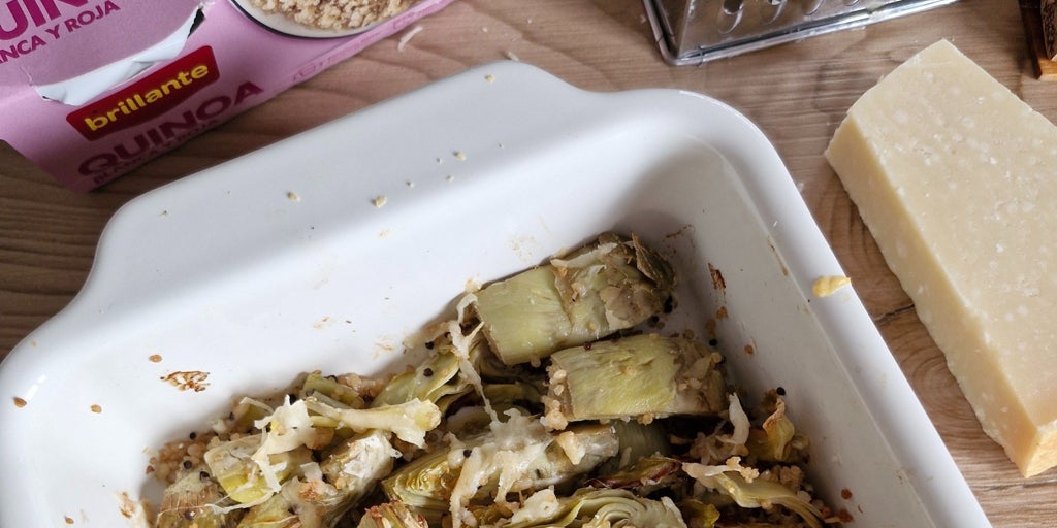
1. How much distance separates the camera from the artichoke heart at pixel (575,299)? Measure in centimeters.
34.0 centimeters
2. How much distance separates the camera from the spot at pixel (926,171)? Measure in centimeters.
36.4 centimeters
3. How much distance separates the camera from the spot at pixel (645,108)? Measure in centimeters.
32.1 centimeters
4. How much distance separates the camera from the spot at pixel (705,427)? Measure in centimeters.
34.5 centimeters
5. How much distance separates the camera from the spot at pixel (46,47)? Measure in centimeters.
31.1 centimeters
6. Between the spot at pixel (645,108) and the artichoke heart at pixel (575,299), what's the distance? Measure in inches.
2.1 inches
